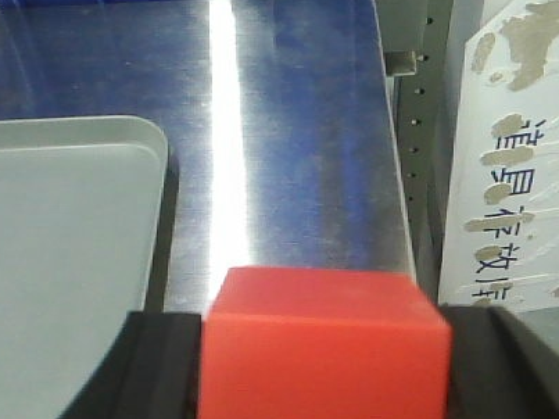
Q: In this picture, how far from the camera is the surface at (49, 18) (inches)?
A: Depth: 21 inches.
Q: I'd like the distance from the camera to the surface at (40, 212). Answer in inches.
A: Depth: 16 inches.
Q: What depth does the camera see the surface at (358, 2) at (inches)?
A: I'd estimate 20 inches.
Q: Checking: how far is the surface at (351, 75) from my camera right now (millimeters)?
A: That's 456 millimeters.
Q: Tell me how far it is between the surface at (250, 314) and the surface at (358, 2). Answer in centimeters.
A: Looks like 46 centimeters.
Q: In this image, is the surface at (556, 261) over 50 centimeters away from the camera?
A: Yes
